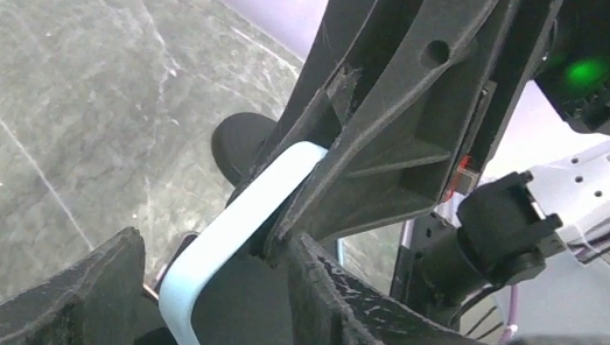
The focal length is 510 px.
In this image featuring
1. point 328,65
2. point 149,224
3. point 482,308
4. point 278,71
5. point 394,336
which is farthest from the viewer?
point 278,71

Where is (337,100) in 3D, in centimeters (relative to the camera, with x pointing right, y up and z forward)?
(1.0, 2.4, 17.5)

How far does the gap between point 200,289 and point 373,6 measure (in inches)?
4.28

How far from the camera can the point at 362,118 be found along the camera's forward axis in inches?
6.28

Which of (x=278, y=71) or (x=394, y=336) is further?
(x=278, y=71)

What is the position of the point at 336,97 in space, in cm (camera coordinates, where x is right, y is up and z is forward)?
(1.0, 2.5, 17.4)

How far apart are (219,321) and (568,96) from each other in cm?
22.4

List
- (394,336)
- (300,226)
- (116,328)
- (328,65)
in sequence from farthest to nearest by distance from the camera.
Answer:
(328,65)
(300,226)
(116,328)
(394,336)

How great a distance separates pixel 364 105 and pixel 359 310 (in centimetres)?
8.5

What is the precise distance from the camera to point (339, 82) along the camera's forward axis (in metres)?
0.174

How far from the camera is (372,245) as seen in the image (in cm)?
55.8

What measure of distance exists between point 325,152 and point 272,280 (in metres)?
0.046

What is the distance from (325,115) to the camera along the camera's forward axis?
0.174 meters

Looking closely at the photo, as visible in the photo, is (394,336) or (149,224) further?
(149,224)

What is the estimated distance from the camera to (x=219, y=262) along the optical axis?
0.133 m

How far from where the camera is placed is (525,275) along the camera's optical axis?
0.484m

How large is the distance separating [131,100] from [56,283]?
1.379 ft

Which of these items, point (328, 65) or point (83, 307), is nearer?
point (83, 307)

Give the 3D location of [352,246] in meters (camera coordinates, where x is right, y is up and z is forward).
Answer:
(0.048, -0.078, 0.538)

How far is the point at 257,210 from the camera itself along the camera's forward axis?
0.144m

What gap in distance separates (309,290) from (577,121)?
0.237 m

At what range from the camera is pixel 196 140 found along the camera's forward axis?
503mm

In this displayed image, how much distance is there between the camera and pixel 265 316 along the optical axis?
0.565 feet
